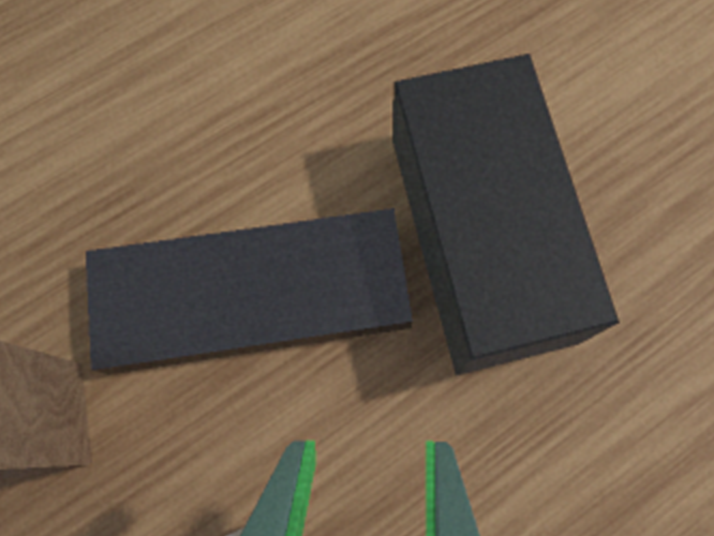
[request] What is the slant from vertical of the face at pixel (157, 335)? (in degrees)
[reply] 90
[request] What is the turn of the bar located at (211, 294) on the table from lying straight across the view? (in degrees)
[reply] 8
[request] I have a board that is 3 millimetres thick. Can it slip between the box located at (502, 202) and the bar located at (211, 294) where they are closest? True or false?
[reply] true
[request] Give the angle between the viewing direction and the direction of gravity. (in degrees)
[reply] 15
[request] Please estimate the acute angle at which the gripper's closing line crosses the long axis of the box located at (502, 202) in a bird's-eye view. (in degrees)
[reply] 75
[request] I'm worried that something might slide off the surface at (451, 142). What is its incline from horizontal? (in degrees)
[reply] 0
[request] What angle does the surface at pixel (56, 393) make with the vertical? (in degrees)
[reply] 0
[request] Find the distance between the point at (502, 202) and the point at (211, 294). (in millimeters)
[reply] 85
